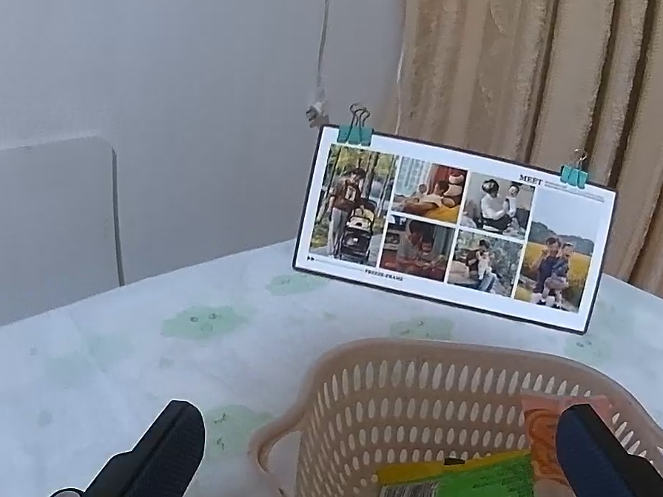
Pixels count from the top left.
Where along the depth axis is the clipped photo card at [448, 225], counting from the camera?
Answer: I'd estimate 41.3 cm.
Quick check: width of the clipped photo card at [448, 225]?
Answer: Close to 14.1 cm.
